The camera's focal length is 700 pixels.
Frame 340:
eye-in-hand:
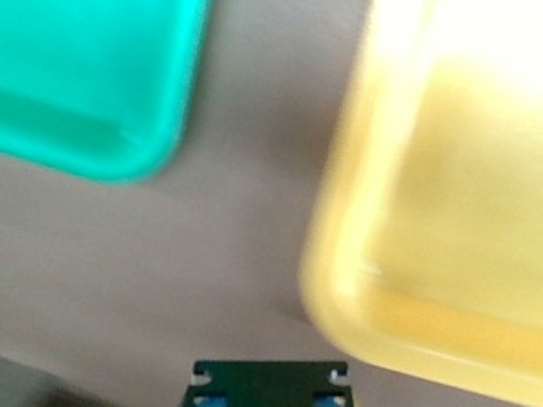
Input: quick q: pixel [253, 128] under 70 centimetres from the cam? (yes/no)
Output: Yes.
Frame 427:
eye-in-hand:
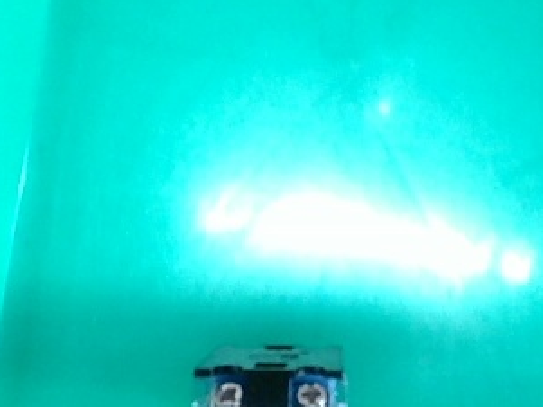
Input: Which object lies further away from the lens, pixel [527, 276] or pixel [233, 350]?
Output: Pixel [527, 276].
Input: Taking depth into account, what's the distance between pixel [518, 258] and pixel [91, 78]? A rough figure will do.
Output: 16 centimetres.
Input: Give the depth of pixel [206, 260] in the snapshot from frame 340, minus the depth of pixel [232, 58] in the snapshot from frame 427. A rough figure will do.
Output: 7 centimetres.
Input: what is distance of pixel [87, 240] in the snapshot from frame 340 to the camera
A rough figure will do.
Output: 32 centimetres.
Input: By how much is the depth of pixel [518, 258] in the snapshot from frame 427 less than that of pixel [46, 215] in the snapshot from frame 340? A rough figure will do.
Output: 9 centimetres.
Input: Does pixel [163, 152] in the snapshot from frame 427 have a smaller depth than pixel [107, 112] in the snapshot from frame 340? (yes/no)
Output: Yes.
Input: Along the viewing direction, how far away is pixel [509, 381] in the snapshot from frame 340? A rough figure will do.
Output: 28 centimetres.
